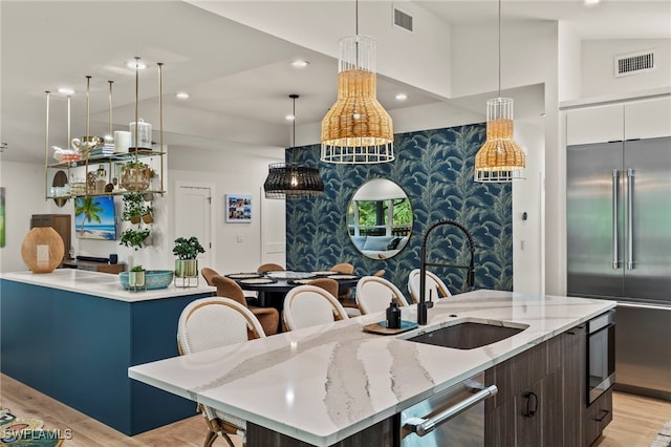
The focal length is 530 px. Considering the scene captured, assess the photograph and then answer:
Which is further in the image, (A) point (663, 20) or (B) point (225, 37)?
(A) point (663, 20)

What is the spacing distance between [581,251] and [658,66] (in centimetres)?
173

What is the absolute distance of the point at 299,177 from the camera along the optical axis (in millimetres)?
5680

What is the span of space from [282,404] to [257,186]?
319 inches

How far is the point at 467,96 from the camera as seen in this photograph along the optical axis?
200 inches

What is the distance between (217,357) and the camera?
197cm

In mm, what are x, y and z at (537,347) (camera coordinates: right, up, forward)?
(894, -551, 2330)

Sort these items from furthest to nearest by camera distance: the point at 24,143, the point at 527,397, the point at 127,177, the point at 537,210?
the point at 24,143
the point at 537,210
the point at 127,177
the point at 527,397

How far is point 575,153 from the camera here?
4516 millimetres

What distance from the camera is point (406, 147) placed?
21.9 ft

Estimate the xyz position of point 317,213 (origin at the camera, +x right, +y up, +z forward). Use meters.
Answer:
(-0.27, 0.14, 7.64)

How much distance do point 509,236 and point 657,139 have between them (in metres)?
1.94

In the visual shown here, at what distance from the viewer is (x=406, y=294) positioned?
6.64 meters

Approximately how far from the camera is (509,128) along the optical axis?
3350mm

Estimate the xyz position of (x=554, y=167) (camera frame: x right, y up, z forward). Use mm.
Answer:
(1918, 492, 4613)

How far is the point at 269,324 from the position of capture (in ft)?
15.2

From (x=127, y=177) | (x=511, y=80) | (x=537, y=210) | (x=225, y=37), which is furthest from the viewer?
(x=537, y=210)

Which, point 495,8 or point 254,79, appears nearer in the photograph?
point 495,8

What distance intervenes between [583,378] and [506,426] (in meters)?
1.09

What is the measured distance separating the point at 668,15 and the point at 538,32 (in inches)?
38.6

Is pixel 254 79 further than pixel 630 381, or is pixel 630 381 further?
pixel 254 79

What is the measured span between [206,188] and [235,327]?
247 inches

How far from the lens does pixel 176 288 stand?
150 inches
